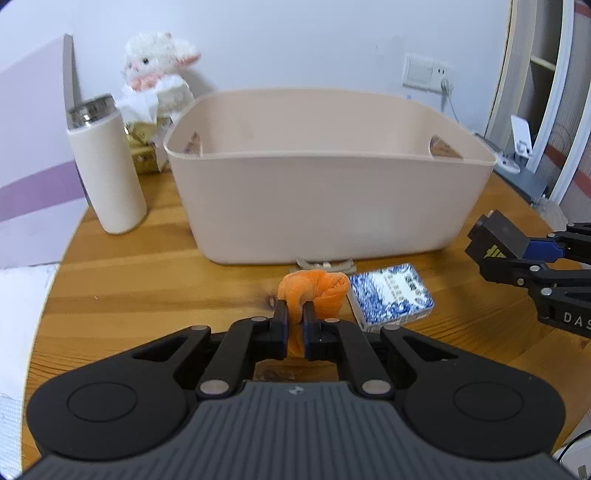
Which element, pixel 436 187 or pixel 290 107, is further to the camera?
pixel 290 107

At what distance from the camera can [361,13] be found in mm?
459

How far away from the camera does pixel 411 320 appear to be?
0.692ft

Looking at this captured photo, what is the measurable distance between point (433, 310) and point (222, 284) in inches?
7.67

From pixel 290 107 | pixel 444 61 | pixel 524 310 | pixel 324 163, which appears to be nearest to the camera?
pixel 324 163

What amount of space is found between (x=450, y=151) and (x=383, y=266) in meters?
0.168

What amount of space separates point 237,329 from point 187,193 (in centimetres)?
13.4

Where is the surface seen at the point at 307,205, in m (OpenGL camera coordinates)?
(0.008, 0.025, -0.201)

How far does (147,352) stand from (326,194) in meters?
0.155

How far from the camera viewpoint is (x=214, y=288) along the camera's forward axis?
0.781 ft

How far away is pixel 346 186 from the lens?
0.623 ft

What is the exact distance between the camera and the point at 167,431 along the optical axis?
0.042 metres

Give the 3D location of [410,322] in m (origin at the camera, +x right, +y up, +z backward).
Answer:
(0.098, -0.071, -0.215)

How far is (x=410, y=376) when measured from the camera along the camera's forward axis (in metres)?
0.066

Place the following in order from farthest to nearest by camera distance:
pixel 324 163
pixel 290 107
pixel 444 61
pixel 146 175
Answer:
pixel 444 61 > pixel 146 175 > pixel 290 107 > pixel 324 163

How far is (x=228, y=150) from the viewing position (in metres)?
0.354

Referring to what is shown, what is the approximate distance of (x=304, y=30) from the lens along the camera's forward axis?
0.475 m

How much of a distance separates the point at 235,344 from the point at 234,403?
2.9 cm

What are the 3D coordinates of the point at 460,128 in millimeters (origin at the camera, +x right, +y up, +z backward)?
(190, 130, -260)

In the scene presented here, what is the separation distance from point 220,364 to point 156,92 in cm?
47.6

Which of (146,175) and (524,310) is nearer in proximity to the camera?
(524,310)

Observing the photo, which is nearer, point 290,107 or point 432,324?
point 432,324

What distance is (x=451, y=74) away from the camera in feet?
1.939
